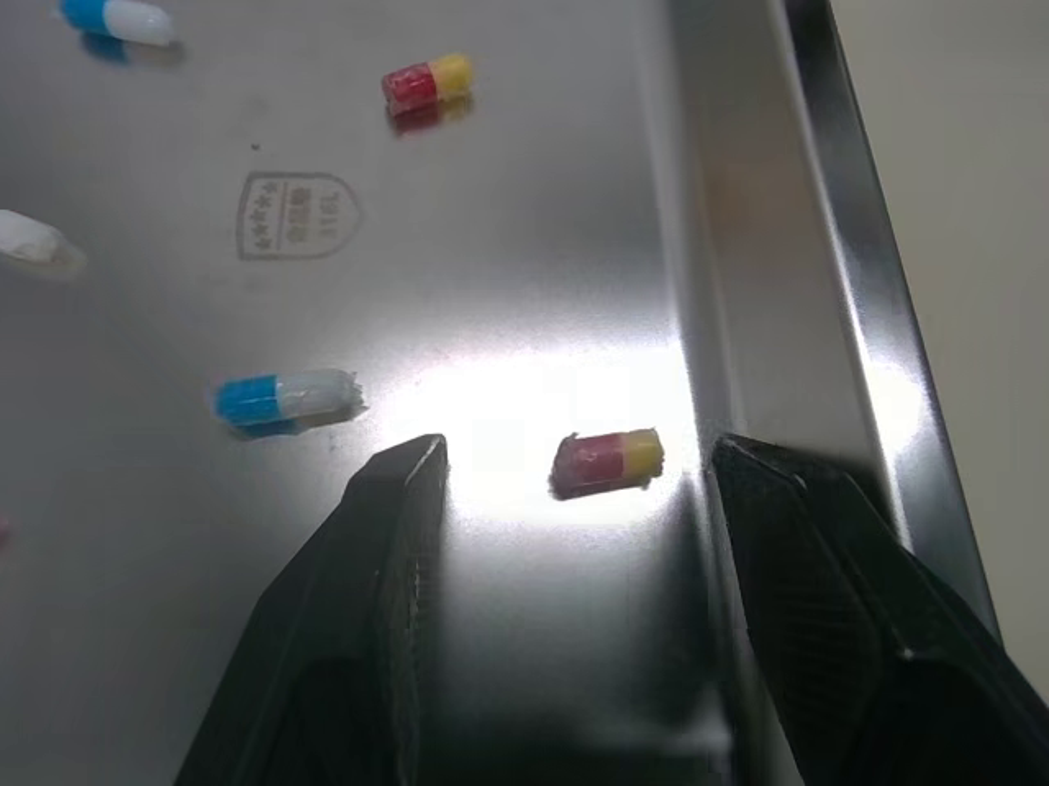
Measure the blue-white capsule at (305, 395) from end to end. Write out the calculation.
True span ≈ 2.2 cm
Edge pixels: (214, 405), (359, 390)
Apparent span = √((359 − 214)² + (405 − 390)²) = 146 px
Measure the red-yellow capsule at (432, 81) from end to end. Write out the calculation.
True span ≈ 1.8 cm
Edge pixels: (386, 96), (472, 70)
Apparent span = √((472 − 386)² + (96 − 70)²) = 90 px
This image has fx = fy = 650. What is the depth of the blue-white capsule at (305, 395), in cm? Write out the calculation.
Distance from the camera = focal length × true span ÷ apparent span = 650 × 2.2 ÷ 146 = 9.8 cm
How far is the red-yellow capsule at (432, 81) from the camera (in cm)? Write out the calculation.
Distance from the camera = focal length × true span ÷ apparent span = 650 × 1.8 ÷ 90 = 13.0 cm
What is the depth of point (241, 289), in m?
0.115
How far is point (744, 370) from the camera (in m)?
0.106
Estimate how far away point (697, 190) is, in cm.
12.1
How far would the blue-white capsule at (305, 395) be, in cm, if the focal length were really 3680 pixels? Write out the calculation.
Distance from the camera = focal length × true span ÷ apparent span = 3680 × 2.2 ÷ 146 = 55.5 cm
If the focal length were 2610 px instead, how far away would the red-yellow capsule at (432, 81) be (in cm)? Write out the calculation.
Distance from the camera = focal length × true span ÷ apparent span = 2610 × 1.8 ÷ 90 = 52.2 cm
